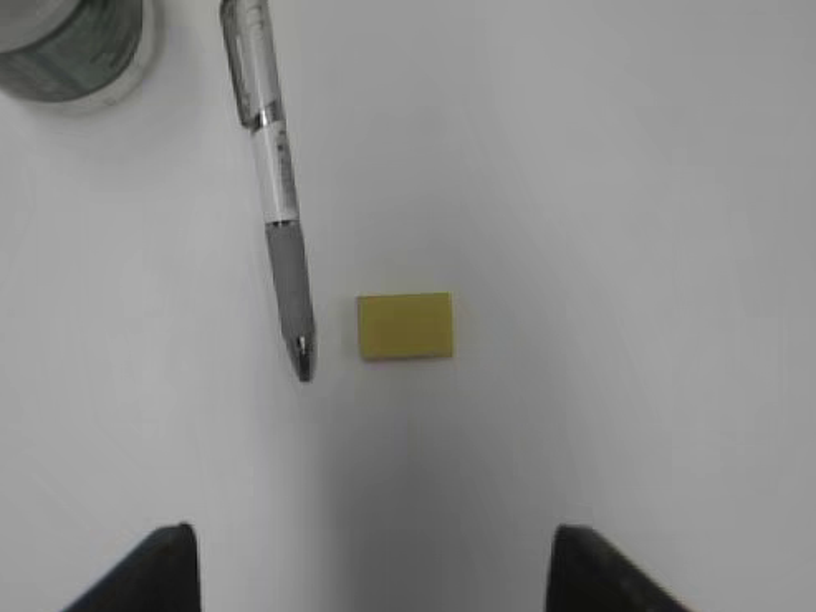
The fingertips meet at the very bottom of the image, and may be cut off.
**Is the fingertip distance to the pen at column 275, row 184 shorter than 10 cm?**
nope

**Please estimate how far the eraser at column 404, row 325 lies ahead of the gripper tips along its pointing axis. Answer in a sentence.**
The along-axis distance from the fingertips to the eraser at column 404, row 325 works out to 16.0 cm.

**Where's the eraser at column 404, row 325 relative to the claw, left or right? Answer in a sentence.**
To grasp the eraser at column 404, row 325, the jaws have to slide right.

